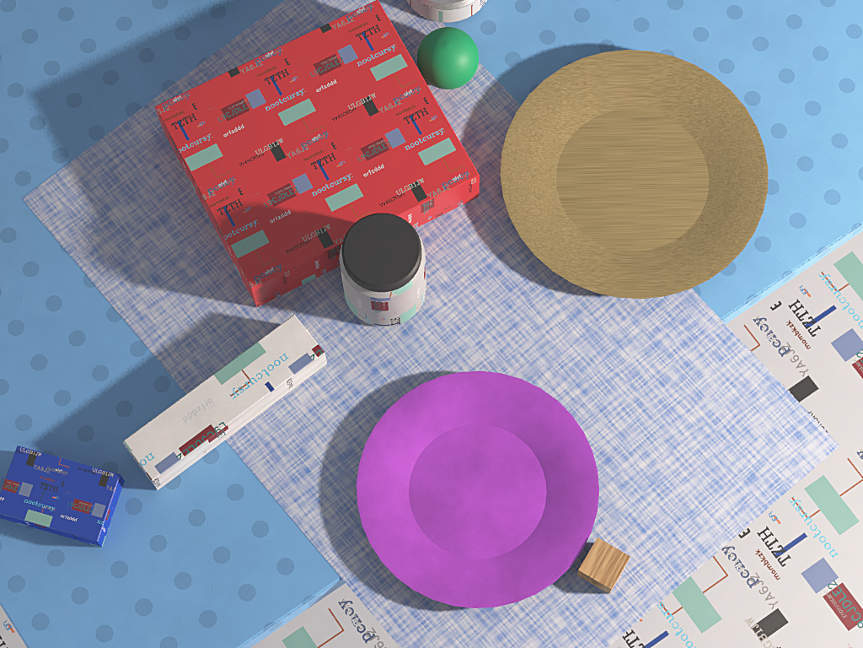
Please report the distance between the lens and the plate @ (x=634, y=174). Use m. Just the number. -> 1.86
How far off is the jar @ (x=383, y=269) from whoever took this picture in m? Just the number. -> 1.73
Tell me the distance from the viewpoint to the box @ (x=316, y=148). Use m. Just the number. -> 1.82
